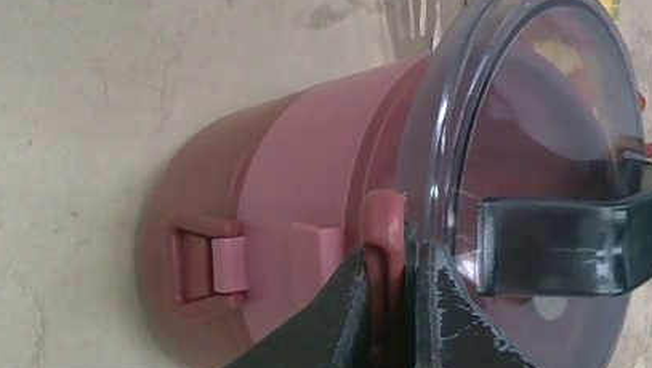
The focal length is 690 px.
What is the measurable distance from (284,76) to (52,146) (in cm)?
12.8

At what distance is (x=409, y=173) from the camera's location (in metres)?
0.160

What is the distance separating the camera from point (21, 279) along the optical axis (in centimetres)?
30.5

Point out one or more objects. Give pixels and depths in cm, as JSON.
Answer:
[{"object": "red clip", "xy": [386, 229], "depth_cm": 13.9}]

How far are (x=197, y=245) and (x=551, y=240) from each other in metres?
0.130

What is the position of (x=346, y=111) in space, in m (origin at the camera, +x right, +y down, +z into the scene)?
(0.008, -0.024, 0.227)

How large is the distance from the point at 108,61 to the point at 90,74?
0.010 metres

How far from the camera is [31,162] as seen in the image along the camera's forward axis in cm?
31.0

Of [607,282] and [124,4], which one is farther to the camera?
[124,4]

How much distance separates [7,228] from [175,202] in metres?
0.065

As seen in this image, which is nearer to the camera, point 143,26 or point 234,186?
point 234,186

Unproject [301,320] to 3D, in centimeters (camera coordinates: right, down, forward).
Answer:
(-0.3, 1.9, 10.0)

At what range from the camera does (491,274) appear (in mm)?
165

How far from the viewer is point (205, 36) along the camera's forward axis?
1.193 ft

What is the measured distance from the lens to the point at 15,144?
0.306 meters

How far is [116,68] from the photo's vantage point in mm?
335

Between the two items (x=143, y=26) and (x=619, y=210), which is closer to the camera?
(x=619, y=210)

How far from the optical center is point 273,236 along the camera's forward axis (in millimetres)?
228
